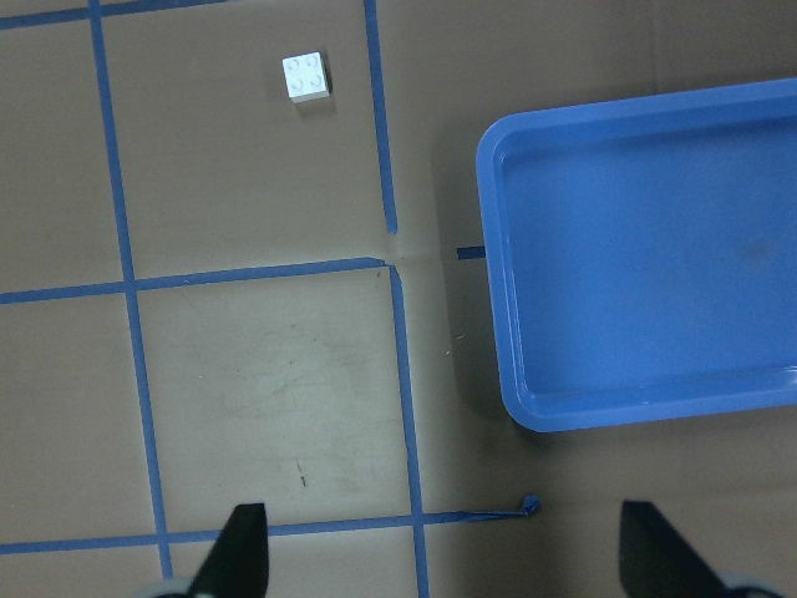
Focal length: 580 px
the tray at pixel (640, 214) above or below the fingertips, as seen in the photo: above
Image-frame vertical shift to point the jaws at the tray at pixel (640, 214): up
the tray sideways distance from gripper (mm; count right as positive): 196
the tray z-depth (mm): 502
